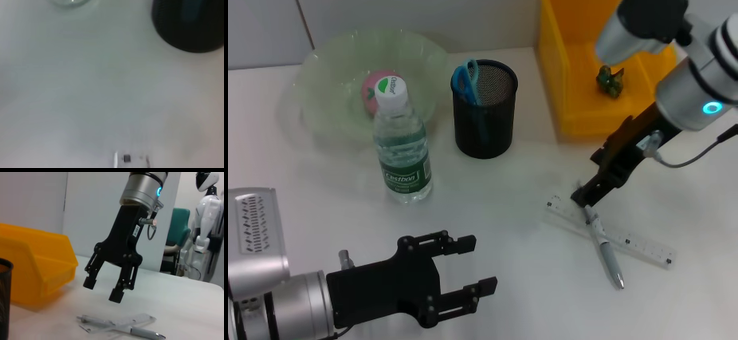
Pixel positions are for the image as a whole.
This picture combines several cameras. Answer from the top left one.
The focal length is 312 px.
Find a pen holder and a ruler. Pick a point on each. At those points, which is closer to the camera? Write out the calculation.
Pen holder: at (201, 2), depth ≈ 21.1 cm
Ruler: at (133, 164), depth ≈ 24.8 cm
Depths: 21.1 < 24.8
Answer: pen holder
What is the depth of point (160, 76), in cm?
27.6
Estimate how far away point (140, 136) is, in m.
0.256
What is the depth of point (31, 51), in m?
0.296
